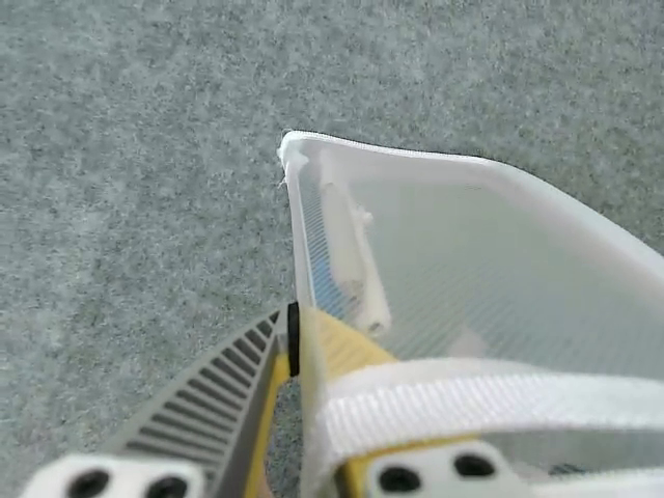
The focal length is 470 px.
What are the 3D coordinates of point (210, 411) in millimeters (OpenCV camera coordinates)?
(-21, 31, 89)

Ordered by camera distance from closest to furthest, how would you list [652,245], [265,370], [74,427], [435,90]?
[265,370] < [74,427] < [435,90] < [652,245]

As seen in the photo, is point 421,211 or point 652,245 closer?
point 421,211

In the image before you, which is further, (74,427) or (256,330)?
(74,427)

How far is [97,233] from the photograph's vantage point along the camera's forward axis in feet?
0.780

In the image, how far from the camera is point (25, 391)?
0.747 feet

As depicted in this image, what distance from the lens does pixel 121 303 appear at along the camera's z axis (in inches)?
9.45

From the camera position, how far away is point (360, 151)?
0.884ft

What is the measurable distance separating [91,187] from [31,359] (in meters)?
0.088

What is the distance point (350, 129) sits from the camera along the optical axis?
26.8 cm

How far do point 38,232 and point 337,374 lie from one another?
0.197 m

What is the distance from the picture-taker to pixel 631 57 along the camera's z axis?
312 mm

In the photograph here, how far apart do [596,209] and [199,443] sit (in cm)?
30.6

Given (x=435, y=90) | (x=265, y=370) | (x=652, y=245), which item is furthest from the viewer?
(x=652, y=245)

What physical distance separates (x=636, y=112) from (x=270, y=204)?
0.252 metres

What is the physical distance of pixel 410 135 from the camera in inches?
10.90

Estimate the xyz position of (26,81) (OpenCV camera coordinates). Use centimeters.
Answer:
(-14.3, -7.9, 23.0)

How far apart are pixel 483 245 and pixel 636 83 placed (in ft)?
0.576

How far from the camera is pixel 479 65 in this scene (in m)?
0.287

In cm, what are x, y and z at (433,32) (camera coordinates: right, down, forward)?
(6.6, -12.4, 28.0)

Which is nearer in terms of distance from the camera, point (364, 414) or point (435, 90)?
point (364, 414)

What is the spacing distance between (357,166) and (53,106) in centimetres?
15.7

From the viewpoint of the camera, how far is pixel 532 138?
295 mm
